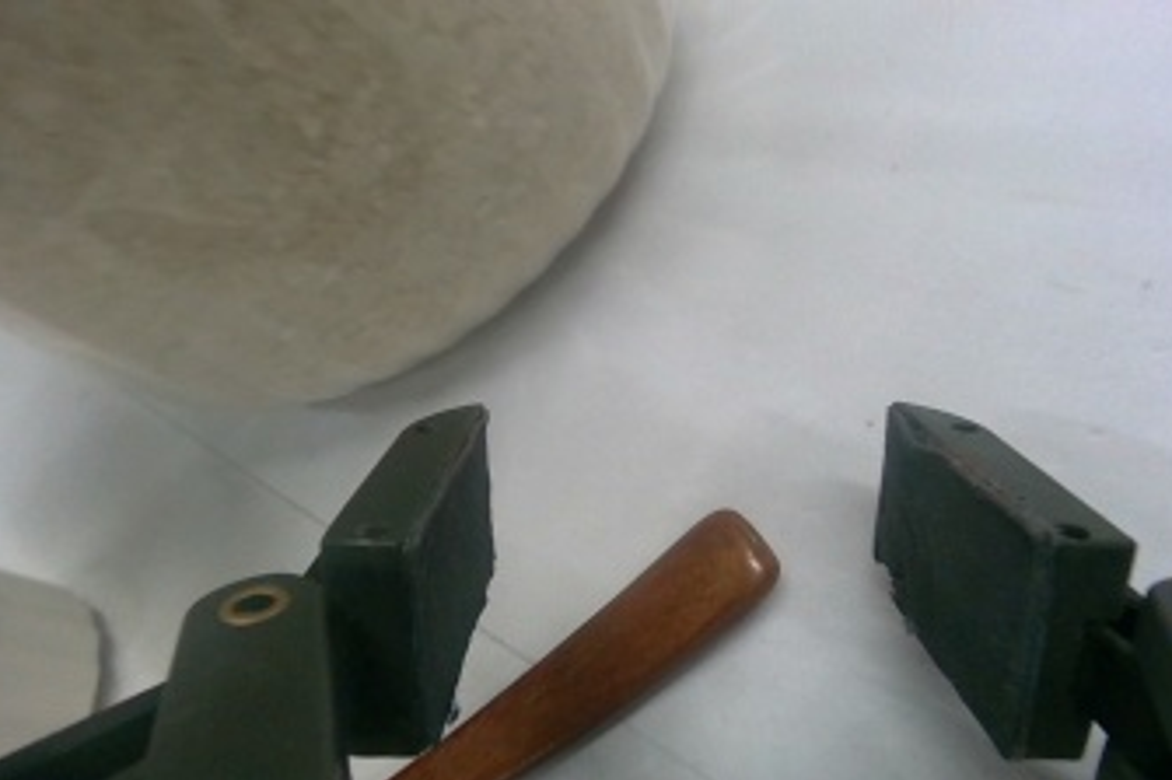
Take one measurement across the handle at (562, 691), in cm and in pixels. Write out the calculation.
Real size ~ 1.3 cm
Edges: (539, 663), (593, 728)
Size in pixels = sqrt((593 - 539)**2 + (728 - 663)**2) = 85 px
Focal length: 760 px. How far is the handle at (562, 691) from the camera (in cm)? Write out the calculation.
Distance from the camera = focal length * real size / size in pixels = 760 * 1.3 / 85 = 11.6 cm
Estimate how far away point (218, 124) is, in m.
0.10
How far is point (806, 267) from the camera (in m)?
0.14
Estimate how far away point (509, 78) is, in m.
0.12
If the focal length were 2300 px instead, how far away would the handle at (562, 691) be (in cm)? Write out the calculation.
Distance from the camera = focal length * real size / size in pixels = 2300 * 1.3 / 85 = 35.2 cm
